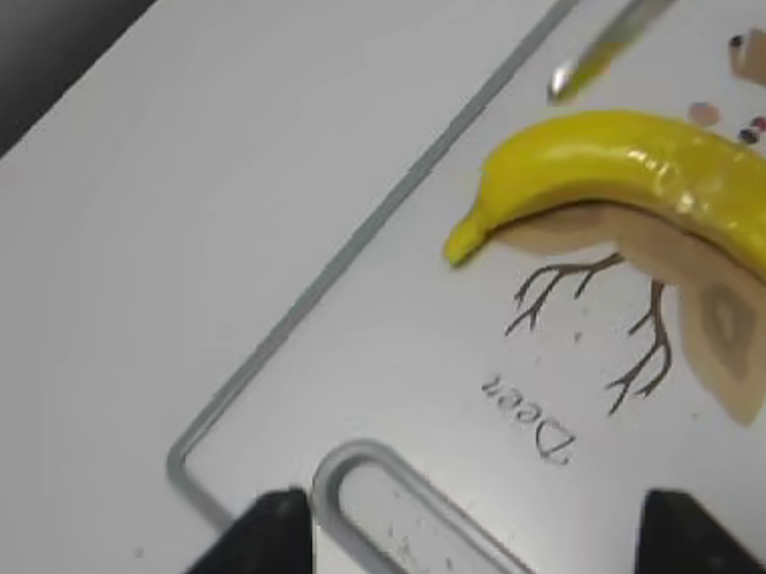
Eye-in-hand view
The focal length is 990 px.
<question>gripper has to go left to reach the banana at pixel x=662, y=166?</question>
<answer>No.</answer>
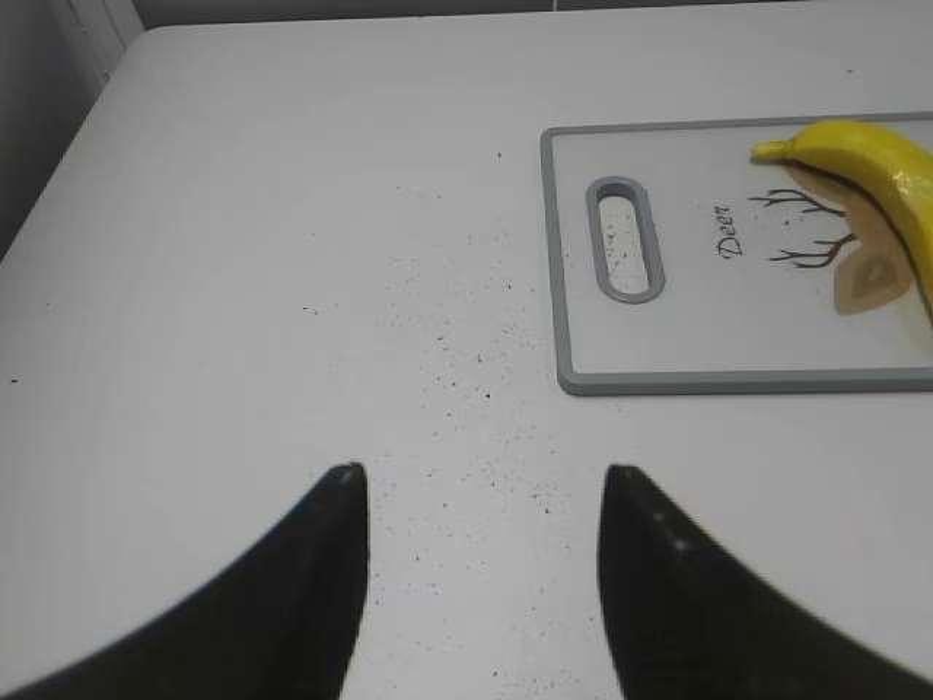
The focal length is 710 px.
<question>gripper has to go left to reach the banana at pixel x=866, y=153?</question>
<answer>No.</answer>
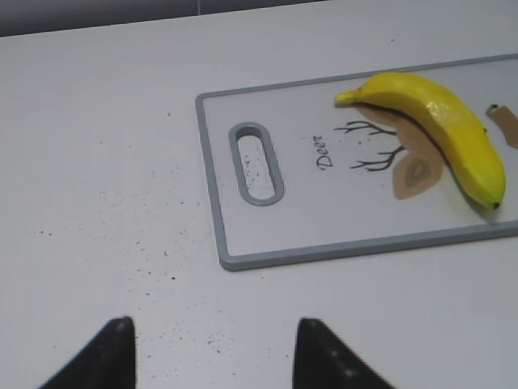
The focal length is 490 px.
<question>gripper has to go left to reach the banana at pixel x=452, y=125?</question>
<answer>No.</answer>
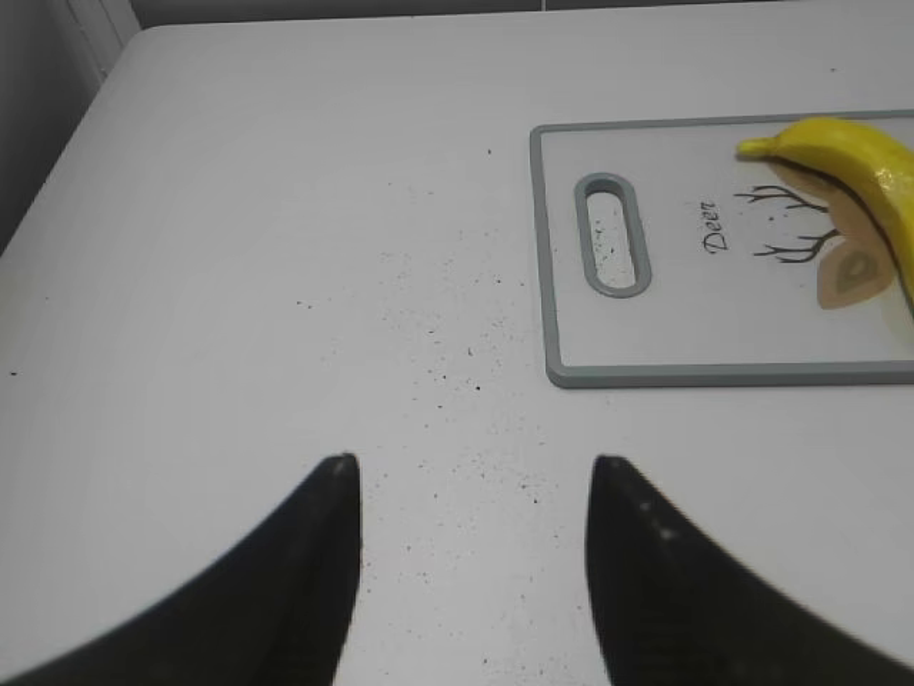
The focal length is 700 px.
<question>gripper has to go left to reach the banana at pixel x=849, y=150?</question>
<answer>No.</answer>
